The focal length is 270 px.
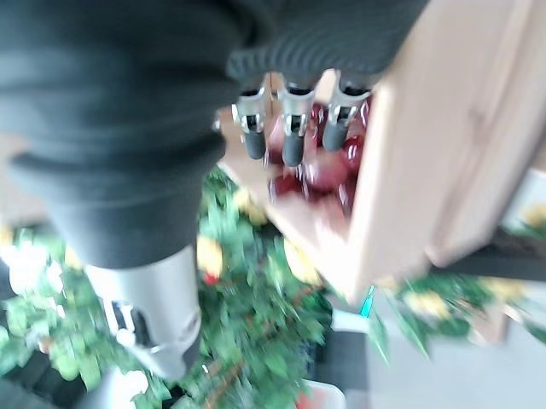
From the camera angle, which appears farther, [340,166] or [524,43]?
[340,166]

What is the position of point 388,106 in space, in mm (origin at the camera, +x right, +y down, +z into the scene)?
(49, -43, 104)

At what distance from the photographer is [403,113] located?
0.358 feet

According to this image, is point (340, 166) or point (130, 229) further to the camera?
point (340, 166)

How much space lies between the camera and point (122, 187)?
5.9 cm

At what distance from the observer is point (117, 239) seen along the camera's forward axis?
0.068 m

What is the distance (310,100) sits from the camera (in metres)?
0.140

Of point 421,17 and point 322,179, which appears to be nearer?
point 421,17

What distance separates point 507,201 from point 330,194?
12.4 centimetres

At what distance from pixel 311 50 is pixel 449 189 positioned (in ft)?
0.419

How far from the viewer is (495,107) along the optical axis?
13.2 cm

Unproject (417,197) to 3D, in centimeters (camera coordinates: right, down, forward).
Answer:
(8.5, -1.1, 14.7)

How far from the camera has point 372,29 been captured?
0.070 m

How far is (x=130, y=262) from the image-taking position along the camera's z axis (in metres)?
0.073

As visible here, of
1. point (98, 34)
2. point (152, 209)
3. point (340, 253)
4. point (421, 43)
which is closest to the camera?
point (98, 34)

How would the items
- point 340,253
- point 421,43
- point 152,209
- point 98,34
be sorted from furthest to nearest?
point 340,253 > point 421,43 > point 152,209 > point 98,34

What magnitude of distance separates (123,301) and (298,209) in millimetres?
182

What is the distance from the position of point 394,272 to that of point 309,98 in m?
0.128

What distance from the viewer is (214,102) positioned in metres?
0.062

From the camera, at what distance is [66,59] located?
4.3cm

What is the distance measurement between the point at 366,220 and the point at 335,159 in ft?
0.294

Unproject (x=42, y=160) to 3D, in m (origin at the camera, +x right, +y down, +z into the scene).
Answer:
(-0.045, -0.012, 0.056)

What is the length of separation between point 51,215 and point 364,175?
0.398 feet
